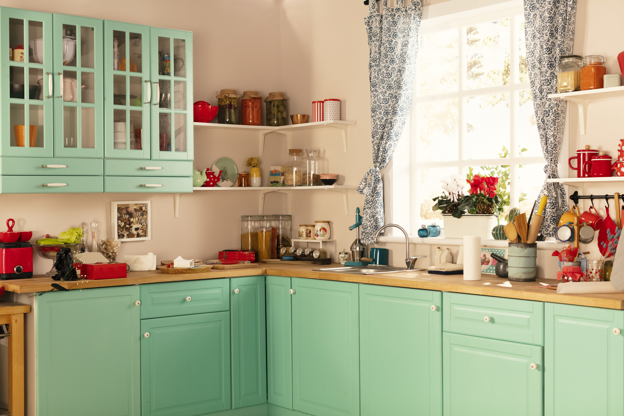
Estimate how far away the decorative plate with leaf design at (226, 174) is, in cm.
446.9
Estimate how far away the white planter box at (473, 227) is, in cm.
355.5
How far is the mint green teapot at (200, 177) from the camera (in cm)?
423.0
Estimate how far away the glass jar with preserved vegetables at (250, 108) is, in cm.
450.0
